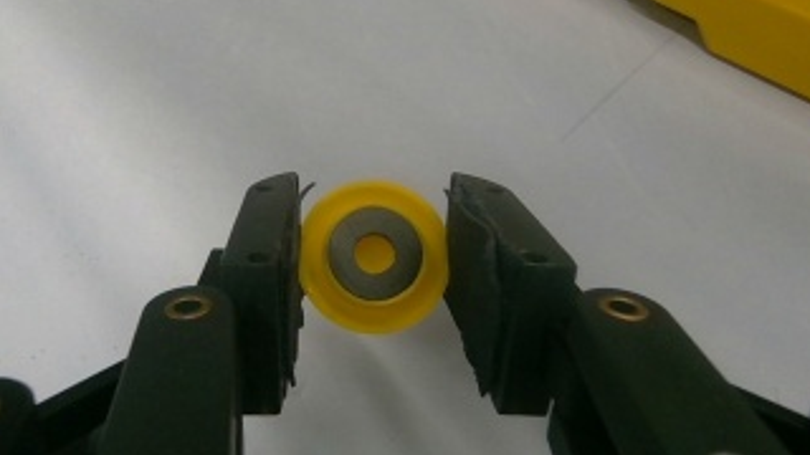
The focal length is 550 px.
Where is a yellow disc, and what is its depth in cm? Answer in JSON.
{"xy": [386, 314], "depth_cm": 8.9}
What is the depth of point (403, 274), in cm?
8.9
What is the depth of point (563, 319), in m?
0.070
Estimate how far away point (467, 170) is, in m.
0.165
